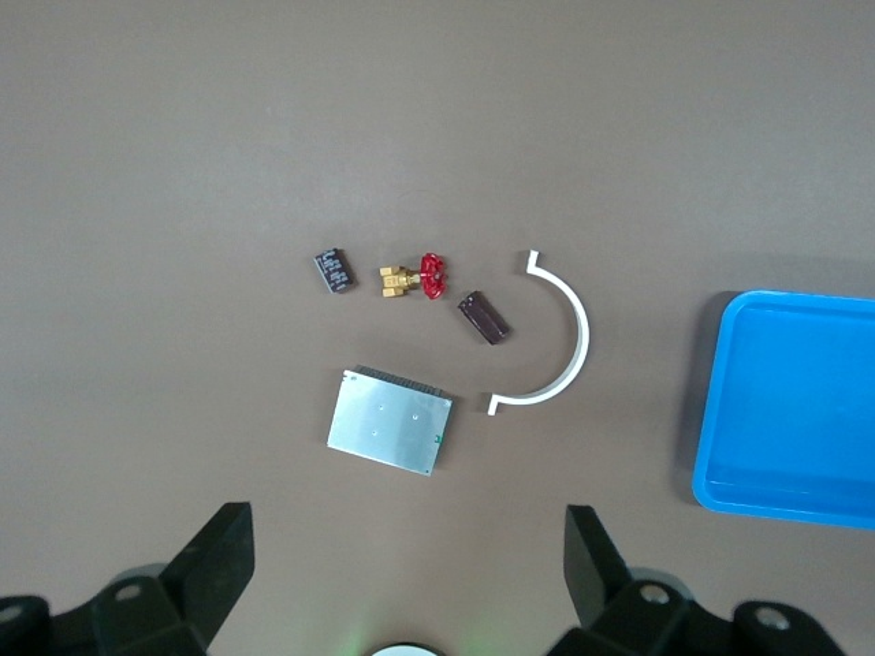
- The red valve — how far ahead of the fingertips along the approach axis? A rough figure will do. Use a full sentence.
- The remaining forward travel before the fingers are even with the red valve is 43 cm.
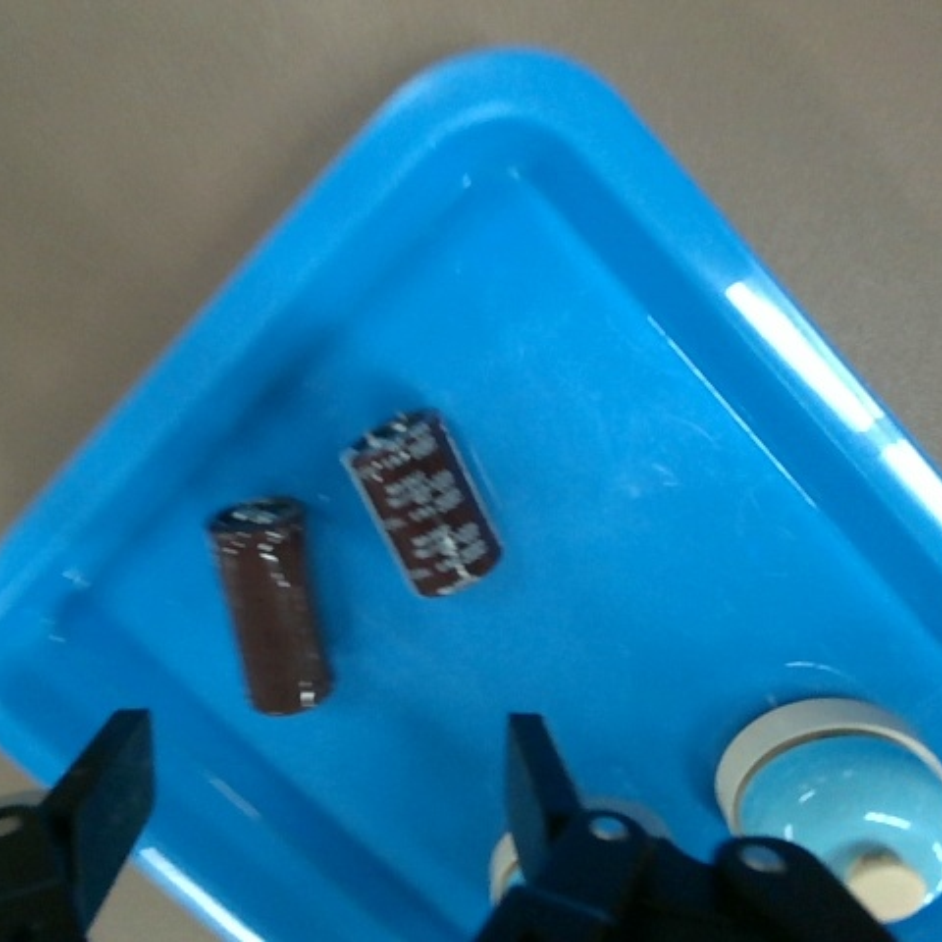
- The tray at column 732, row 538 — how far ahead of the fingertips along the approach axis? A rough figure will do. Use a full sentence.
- The remaining forward travel before the fingers are even with the tray is 6 cm.
